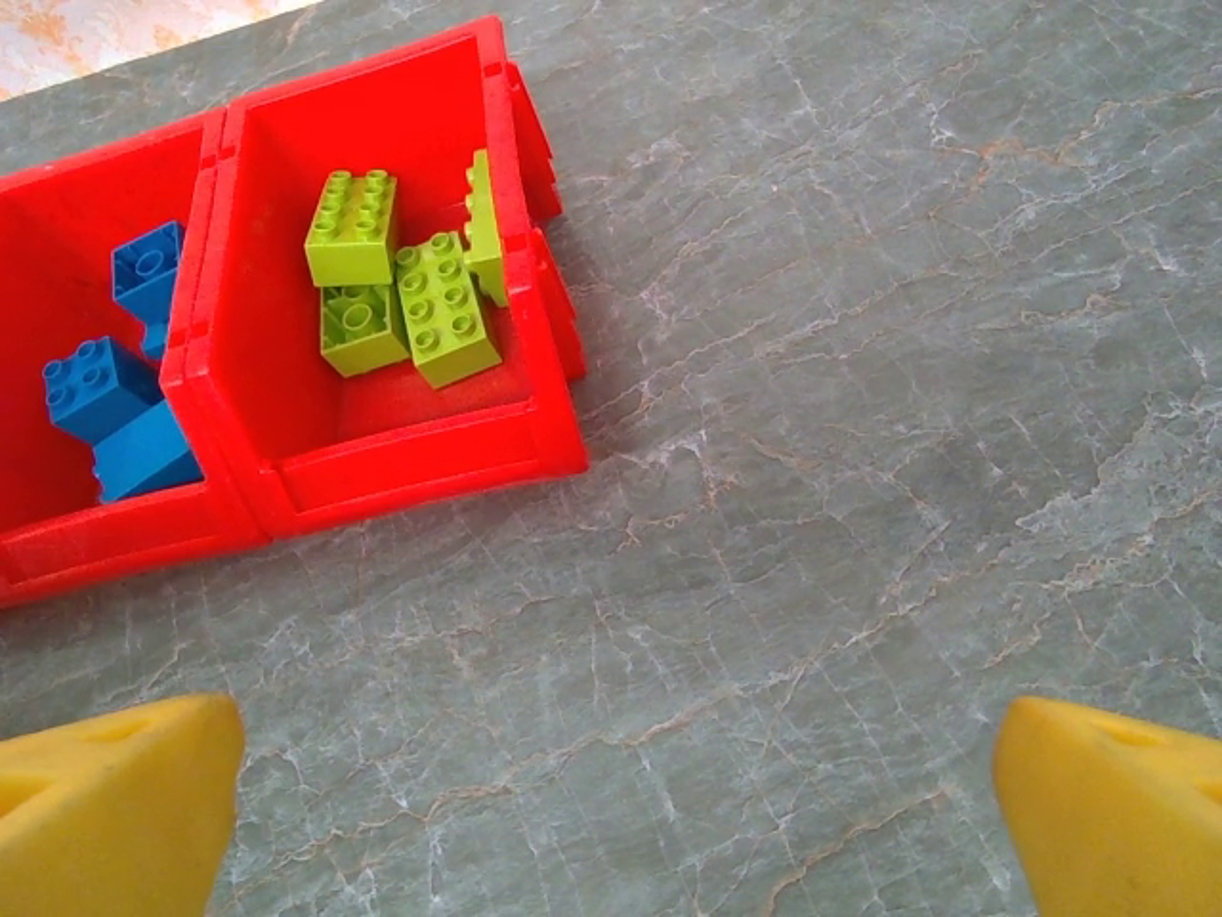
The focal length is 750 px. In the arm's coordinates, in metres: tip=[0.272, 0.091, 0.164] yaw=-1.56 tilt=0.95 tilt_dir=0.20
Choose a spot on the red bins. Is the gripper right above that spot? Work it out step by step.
Red bins: at (382, 478)
Where the gripper would land: (753, 791)
Gap right in the picture ≈ -0.114 m
Gap up in the picture ≈ 0.099 m
Picture right, in the arm's axes = (cos(yaw), sin(yaw)) = (cos(-1.56), sin(-1.56)) = (0.011, -1.000)
Picture up, in the arm's axes = (-sin(yaw), cos(yaw)) = (1.000, 0.011)
Move = gap right × picture right + gap up × picture up = -0.114 × (0.011, -1.000) + 0.099 × (1.000, 0.011) = (0.098, 0.115) m
Goal = tip + move = (0.272, 0.091) + (0.098, 0.115) = (0.370, 0.206) m
Distance to move = √(0.098² + 0.115²) = 0.151 m
Lined up (within 0.02 m)? 0.151 ≥ 0.02, so no
